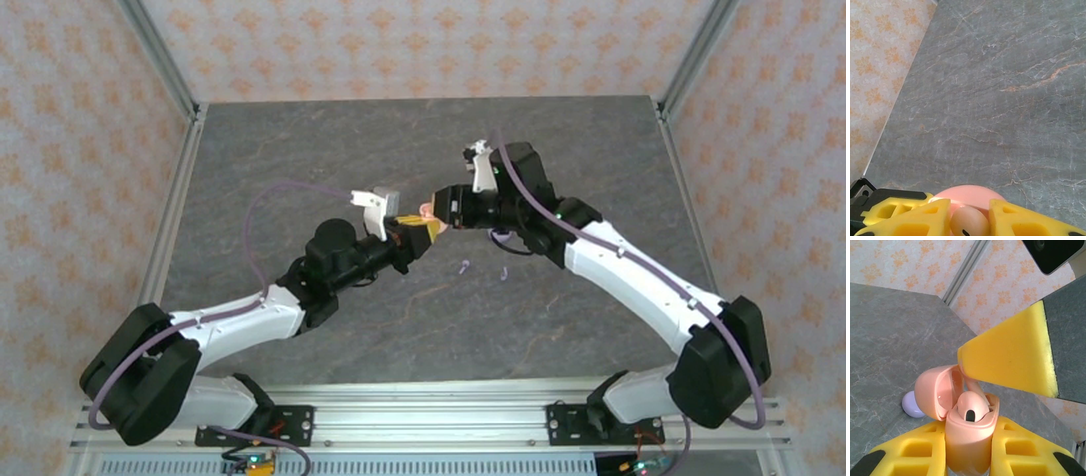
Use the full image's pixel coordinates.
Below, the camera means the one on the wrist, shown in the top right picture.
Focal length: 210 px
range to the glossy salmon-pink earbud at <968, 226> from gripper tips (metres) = 0.010
